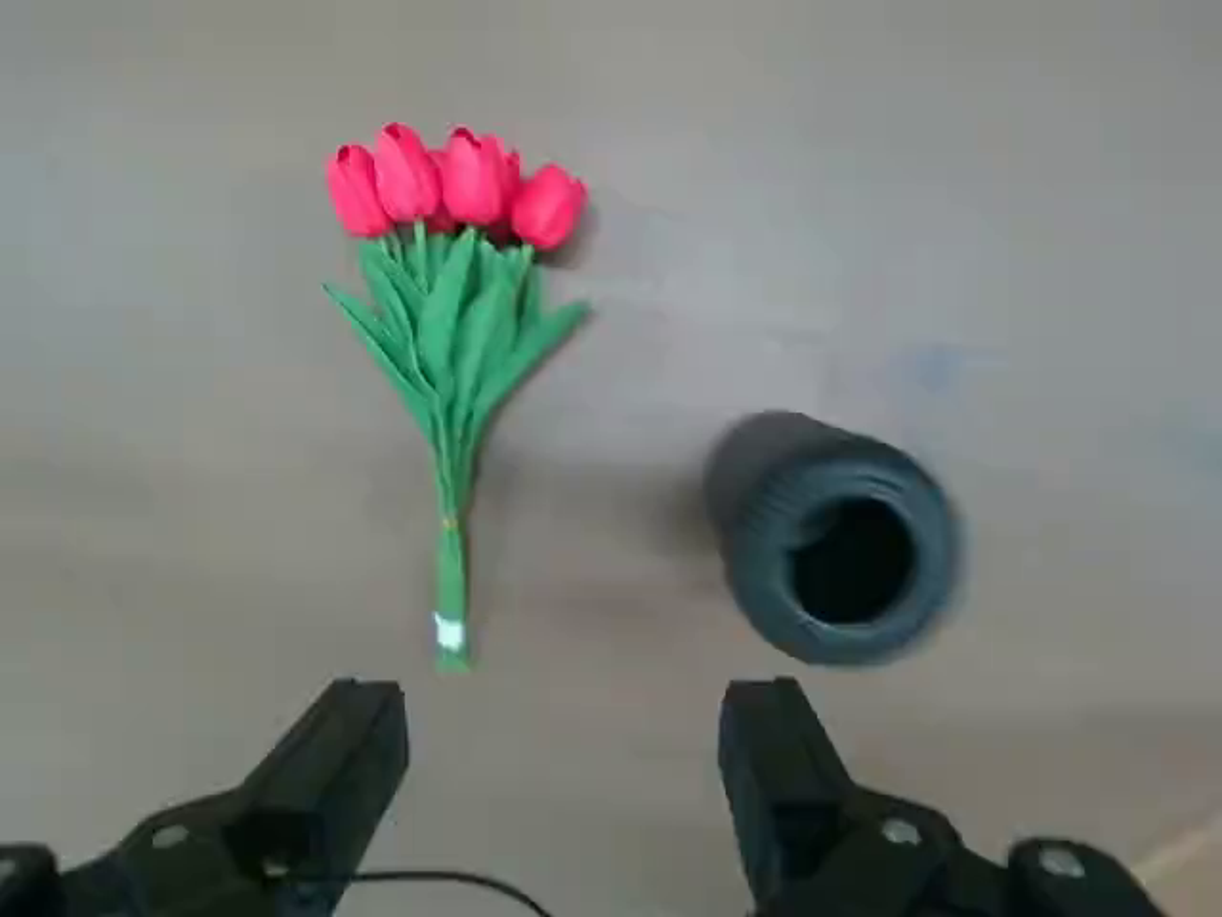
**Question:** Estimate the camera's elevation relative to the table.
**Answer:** Approximately 19.0 inches.

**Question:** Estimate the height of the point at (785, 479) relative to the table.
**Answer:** Approximately 7.6 inches.

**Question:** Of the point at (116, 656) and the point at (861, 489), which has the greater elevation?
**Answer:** The point at (861, 489).

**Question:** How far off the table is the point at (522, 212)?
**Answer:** Approximately 2.6 inches.

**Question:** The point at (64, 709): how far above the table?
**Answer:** Approximately 0.0 inches.

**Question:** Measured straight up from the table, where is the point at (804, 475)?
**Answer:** Approximately 7.7 inches.

